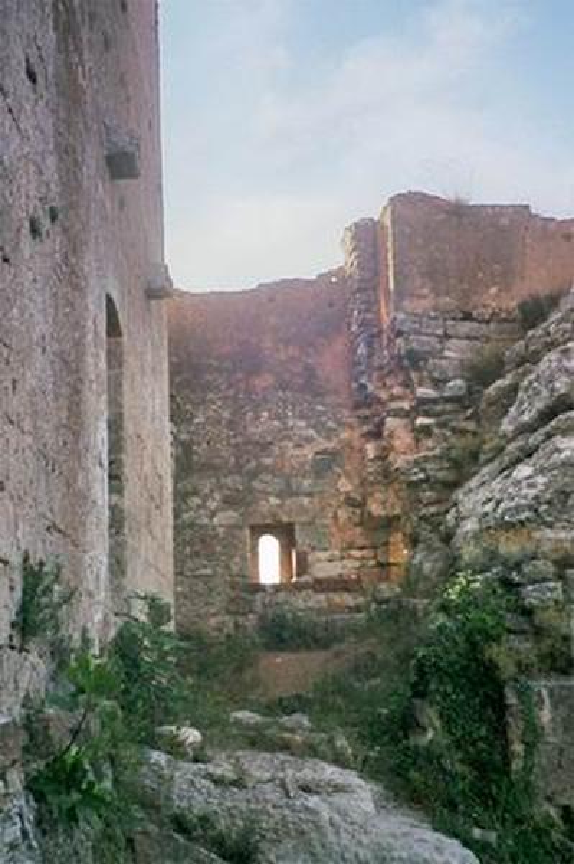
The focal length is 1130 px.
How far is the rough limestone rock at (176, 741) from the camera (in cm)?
659.0
